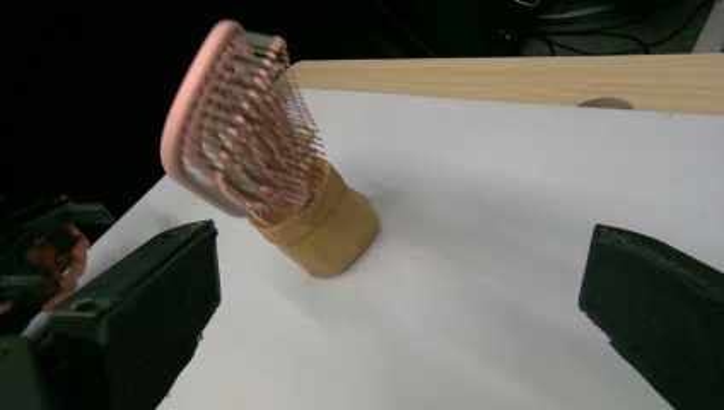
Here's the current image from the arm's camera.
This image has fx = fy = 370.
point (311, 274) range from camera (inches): 12.2
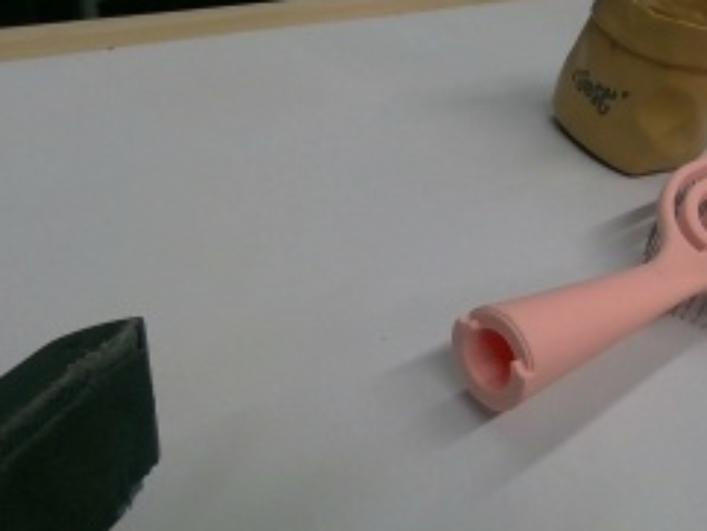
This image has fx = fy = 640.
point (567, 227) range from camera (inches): 11.0
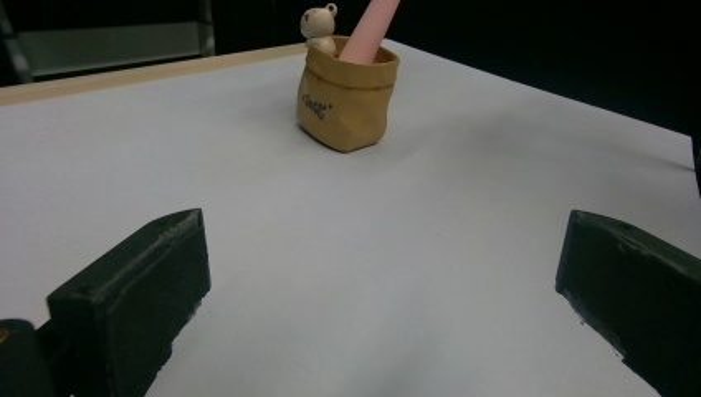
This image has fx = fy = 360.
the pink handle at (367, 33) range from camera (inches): 11.2
